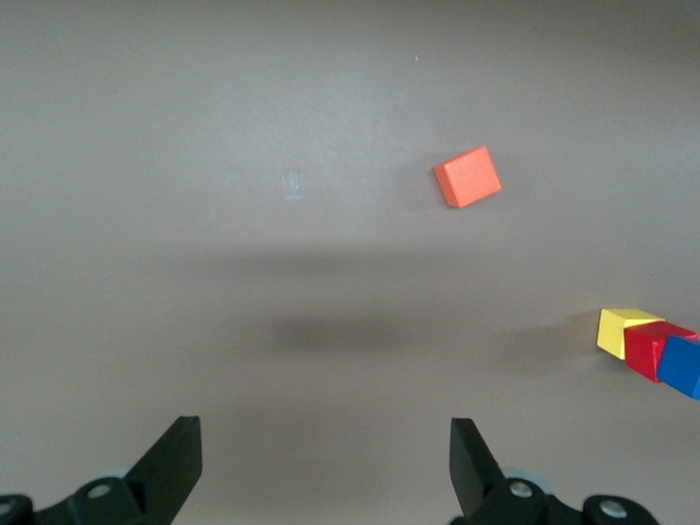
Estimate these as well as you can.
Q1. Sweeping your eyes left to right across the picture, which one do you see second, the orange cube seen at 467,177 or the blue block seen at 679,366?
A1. The blue block

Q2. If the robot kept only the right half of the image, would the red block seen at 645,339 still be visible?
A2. Yes

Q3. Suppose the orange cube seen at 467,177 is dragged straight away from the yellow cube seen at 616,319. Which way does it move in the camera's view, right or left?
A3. Left

